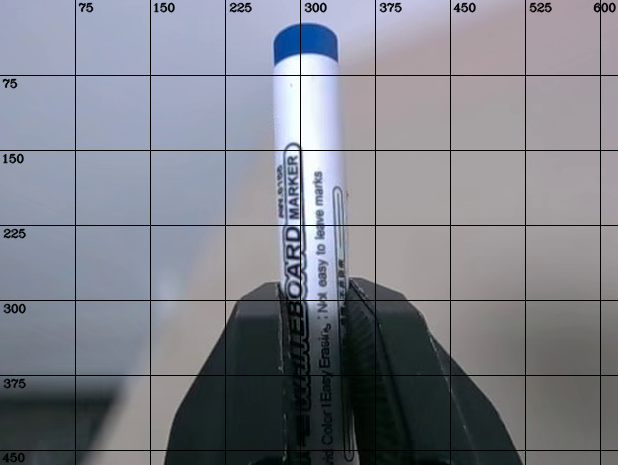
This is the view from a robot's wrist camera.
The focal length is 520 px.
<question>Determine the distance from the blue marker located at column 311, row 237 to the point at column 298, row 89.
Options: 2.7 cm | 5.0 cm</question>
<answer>2.7 cm</answer>
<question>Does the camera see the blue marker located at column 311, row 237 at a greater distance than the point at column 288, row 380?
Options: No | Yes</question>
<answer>Yes</answer>
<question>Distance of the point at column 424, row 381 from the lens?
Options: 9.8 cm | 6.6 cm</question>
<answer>6.6 cm</answer>
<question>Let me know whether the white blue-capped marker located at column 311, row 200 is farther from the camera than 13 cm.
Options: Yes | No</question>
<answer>No</answer>
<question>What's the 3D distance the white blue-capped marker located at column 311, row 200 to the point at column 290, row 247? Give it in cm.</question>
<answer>0.9 cm.</answer>
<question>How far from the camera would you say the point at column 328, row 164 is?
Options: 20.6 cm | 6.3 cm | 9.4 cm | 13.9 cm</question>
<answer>9.4 cm</answer>
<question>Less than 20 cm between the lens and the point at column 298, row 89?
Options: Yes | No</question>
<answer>Yes</answer>
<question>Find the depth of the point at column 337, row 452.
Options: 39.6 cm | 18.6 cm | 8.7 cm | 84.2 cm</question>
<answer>8.7 cm</answer>
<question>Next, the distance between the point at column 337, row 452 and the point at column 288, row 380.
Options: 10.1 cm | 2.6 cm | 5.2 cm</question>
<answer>2.6 cm</answer>
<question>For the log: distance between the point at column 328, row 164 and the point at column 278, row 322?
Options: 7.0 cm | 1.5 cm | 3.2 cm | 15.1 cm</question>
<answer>3.2 cm</answer>
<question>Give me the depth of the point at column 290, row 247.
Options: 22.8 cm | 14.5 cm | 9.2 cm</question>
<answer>9.2 cm</answer>
